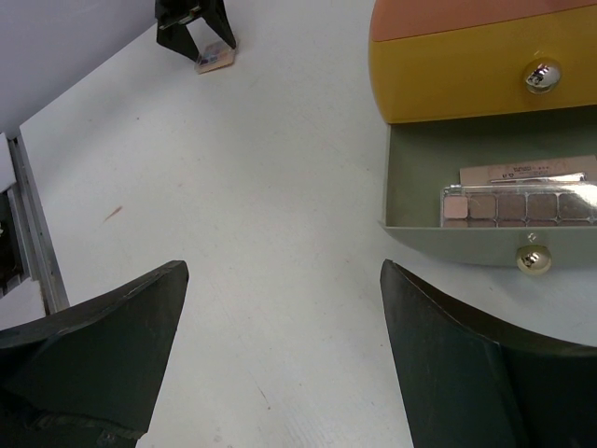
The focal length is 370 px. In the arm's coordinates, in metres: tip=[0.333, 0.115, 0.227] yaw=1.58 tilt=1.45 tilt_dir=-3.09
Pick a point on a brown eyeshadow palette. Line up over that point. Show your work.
Brown eyeshadow palette: at (558, 204)
Where the gripper would land: (359, 369)
Error right in the image ≈ 0.171 m
Error up in the image ≈ 0.101 m
Image right, in the arm's axes = (cos(yaw), sin(yaw)) = (cos(1.58), sin(1.58)) = (-0.009, 1.000)
Image up, in the arm's axes = (-sin(yaw), cos(yaw)) = (-1.000, -0.009)
Move = error right × image right + error up × image up = 0.171 × (-0.009, 1.000) + 0.101 × (-1.000, -0.009) = (-0.103, 0.170) m
Target = tip + move = (0.333, 0.115) + (-0.103, 0.170) = (0.230, 0.285) m
Distance to move = √((-0.103)² + 0.170²) = 0.199 m
Lined up before the move (within 0.02 m)? 0.199 ≥ 0.02, so no
